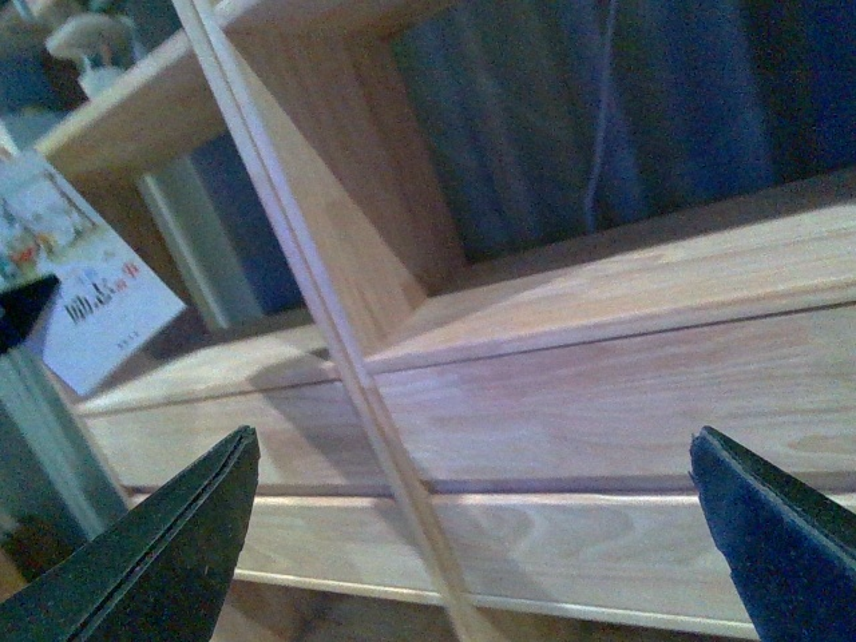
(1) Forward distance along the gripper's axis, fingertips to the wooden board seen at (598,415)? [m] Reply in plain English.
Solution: 0.272 metres from the fingertips.
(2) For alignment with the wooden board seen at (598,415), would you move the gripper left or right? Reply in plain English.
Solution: Right for the wooden board seen at (598,415).
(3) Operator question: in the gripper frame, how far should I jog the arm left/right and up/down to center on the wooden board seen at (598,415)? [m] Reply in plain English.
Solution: Shift 0.133 metres to the right and 0.216 metres down.
